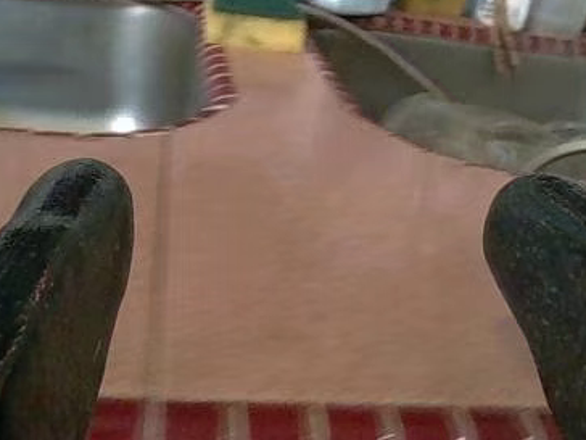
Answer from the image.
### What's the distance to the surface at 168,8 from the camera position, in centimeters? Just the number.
53.8

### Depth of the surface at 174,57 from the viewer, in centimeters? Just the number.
53.9

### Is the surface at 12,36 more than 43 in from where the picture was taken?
no

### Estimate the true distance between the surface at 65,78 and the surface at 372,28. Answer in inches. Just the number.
11.3

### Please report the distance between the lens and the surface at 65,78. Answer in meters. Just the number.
0.573

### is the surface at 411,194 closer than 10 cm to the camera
no

